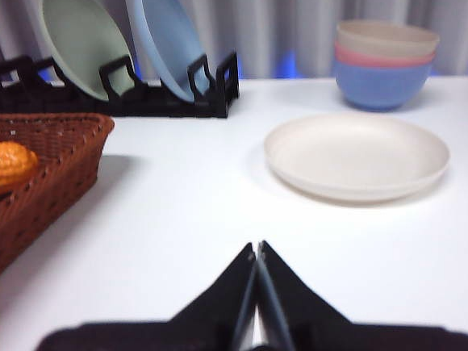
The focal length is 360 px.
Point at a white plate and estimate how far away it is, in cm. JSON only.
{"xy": [346, 156], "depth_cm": 43.5}
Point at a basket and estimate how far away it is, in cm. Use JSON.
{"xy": [36, 205], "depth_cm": 30.2}
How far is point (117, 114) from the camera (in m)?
0.604
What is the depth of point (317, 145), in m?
0.462
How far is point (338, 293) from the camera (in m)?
0.264
